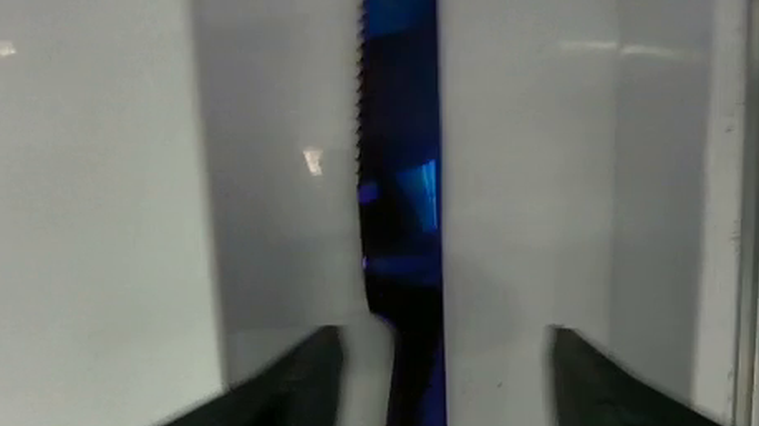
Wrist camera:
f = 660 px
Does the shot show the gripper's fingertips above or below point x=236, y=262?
Below.
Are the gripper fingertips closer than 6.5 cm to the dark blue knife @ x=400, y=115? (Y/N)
Y.
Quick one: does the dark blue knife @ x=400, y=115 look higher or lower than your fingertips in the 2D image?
Higher.
